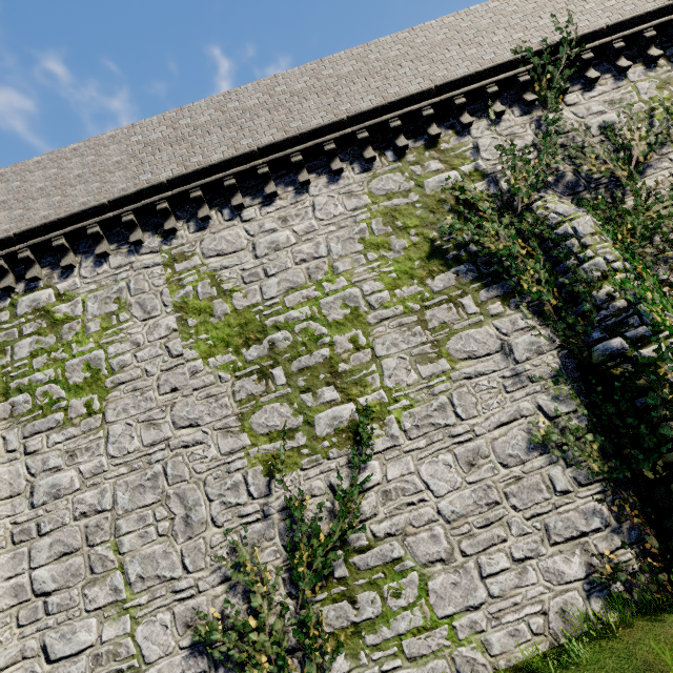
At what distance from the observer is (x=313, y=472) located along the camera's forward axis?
7.55 meters

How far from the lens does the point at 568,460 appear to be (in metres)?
7.19

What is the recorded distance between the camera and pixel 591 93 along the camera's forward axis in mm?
9859

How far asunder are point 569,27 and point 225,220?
11607 mm

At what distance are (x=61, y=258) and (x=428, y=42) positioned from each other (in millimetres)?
12467

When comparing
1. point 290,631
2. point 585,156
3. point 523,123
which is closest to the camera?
point 290,631

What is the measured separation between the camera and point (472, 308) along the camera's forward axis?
833 centimetres

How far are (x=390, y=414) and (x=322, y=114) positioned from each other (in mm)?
8615

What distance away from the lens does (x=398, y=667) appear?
6.49 metres

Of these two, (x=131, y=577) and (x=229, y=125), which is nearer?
(x=131, y=577)

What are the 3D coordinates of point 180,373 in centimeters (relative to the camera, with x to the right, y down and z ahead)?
(-390, 93, 840)

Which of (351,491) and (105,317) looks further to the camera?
(105,317)

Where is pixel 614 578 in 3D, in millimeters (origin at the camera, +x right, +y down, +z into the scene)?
(5298, 4617, 6410)

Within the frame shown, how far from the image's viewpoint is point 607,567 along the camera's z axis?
21.5ft

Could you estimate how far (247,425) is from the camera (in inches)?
313

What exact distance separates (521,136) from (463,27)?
398 centimetres

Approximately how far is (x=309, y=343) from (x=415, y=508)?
14.4ft

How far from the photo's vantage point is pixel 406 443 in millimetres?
7586

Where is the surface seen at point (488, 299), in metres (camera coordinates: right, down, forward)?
(3.78, -0.93, 8.37)

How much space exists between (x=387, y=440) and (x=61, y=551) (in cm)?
766

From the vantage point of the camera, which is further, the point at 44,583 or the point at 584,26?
the point at 584,26

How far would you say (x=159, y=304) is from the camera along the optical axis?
897 cm

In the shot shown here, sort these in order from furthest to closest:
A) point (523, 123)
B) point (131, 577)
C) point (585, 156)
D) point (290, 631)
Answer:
1. point (523, 123)
2. point (585, 156)
3. point (131, 577)
4. point (290, 631)
